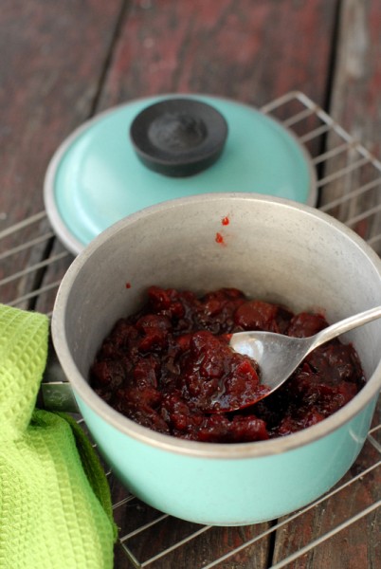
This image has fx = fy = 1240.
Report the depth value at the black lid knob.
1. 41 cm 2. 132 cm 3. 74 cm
3
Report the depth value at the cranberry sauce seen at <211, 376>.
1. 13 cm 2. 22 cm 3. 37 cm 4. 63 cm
4
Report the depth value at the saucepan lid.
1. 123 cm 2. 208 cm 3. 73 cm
3
